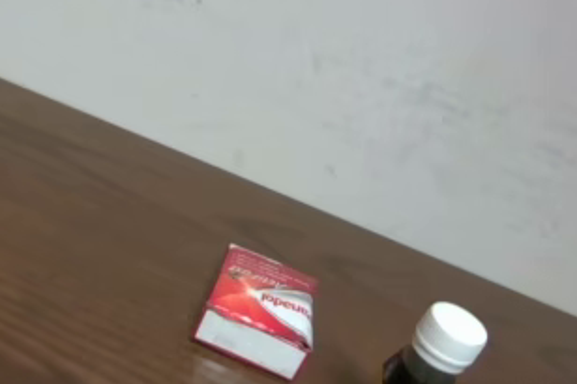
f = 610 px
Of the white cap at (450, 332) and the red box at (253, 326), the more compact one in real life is the white cap.
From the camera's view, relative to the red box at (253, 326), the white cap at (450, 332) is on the right.
